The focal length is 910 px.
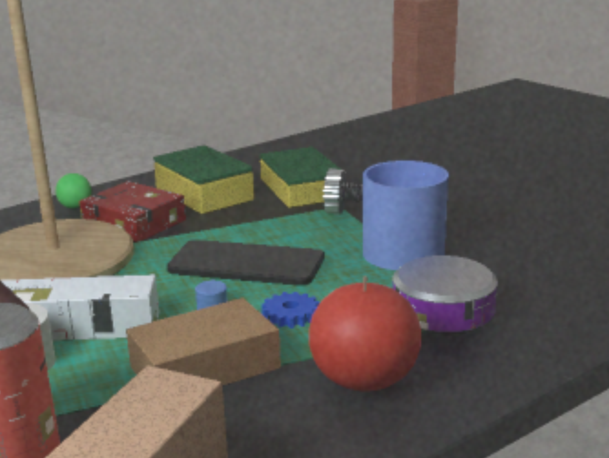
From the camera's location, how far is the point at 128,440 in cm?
48.0

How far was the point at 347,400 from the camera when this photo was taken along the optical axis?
0.65 metres

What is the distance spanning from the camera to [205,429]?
52.1 centimetres

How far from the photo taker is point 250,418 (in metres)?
0.63

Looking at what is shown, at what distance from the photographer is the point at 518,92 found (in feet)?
4.69

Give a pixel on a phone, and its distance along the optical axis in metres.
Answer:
(247, 261), 0.849 metres

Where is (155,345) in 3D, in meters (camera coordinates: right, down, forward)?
(-0.108, 0.085, 0.653)

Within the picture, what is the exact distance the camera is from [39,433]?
497 millimetres

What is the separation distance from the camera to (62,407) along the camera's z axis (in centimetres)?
64.2

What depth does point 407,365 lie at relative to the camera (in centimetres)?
63.5

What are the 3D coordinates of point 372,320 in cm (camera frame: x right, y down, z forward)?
(4.7, 6.3, 62.0)

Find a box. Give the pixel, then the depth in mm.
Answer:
(135, 208), 929 mm

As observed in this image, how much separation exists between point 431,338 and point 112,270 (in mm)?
308
